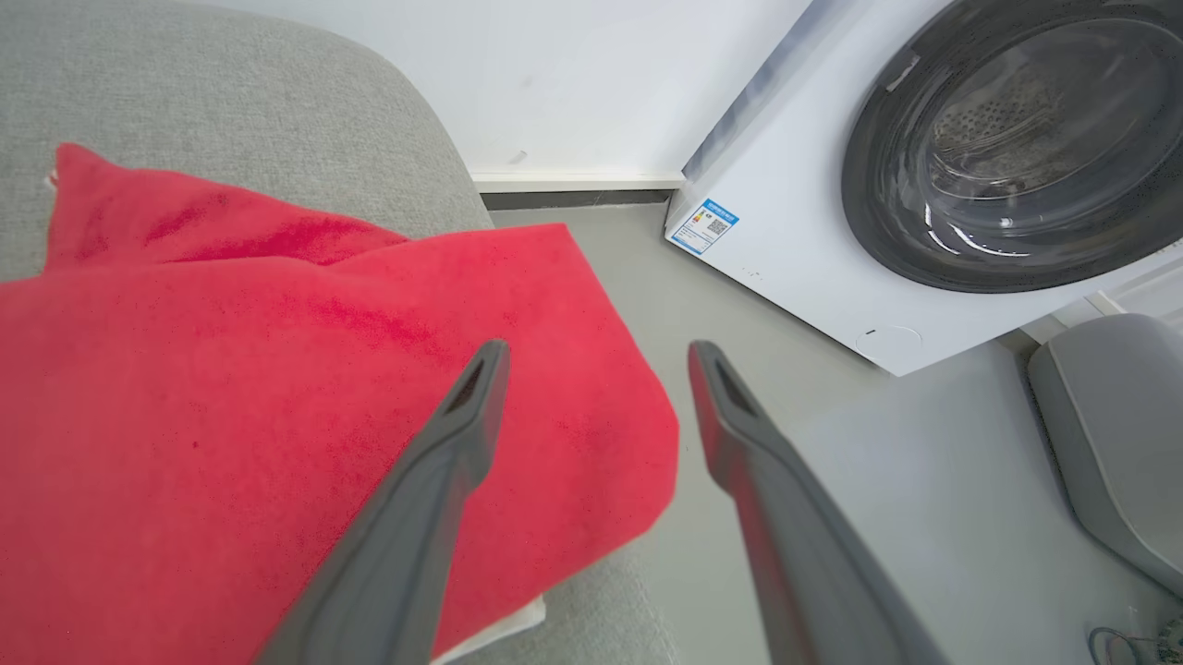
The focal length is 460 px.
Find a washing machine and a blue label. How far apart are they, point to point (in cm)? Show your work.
Washing machine: at (998, 139), depth ≈ 55.5 cm
Blue label: at (701, 227), depth ≈ 81.1 cm
Difference across the image ≈ 32.4 cm
Depth difference = 81.1 − 55.5 = 25.6 cm
Distance = √(difference across the image² + depth difference²) = √(32.4² + 25.6²) = 41.3 cm
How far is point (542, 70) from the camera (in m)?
0.545
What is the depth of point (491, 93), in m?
0.539
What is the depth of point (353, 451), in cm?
12.1
